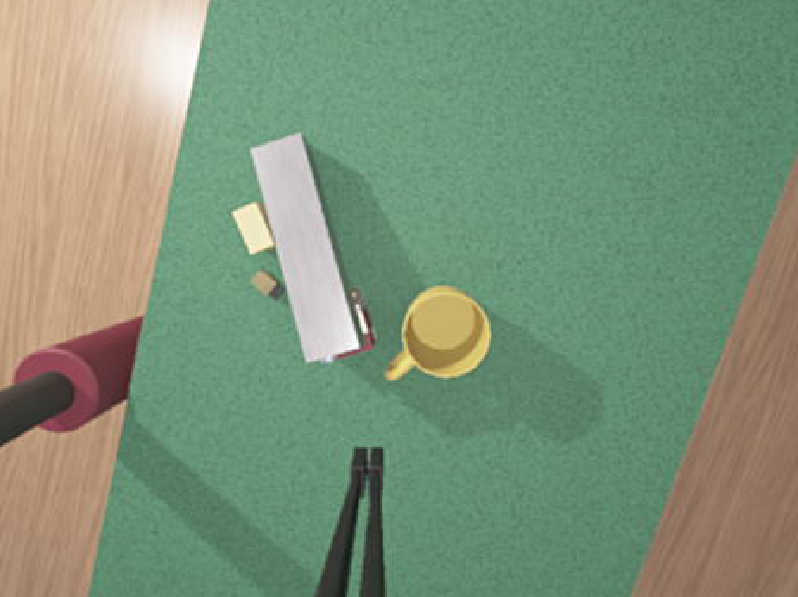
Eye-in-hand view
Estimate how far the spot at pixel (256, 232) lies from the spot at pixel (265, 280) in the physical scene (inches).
2.1
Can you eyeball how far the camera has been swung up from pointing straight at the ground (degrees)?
11
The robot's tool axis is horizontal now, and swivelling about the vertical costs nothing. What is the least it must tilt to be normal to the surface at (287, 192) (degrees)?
77
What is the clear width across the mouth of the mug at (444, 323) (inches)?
2.8
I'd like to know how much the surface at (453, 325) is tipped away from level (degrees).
0
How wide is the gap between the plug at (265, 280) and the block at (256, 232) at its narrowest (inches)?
0.7
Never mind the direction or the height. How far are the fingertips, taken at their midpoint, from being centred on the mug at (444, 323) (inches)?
1.7
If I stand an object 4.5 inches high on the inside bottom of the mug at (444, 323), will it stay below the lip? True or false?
False.
